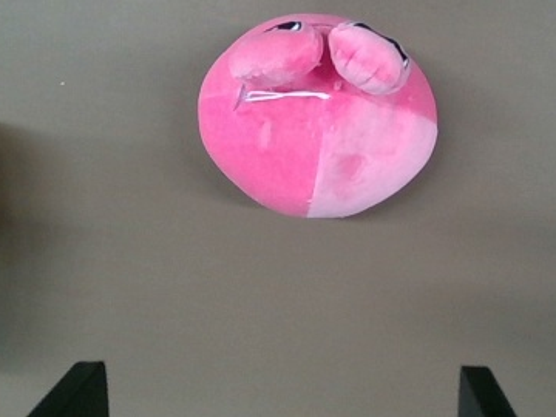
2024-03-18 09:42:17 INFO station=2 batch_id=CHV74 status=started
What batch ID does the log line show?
CHV74
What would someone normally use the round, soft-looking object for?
Playing or cuddling
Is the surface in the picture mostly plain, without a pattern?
Yes, it's plain
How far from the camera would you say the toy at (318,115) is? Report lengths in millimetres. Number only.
402
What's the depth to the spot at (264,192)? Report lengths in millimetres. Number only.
453
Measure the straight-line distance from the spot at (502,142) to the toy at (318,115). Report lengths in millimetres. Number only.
211
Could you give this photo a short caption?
Pink plush toy on a plain grey surface
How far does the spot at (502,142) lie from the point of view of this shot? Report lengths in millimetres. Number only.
521
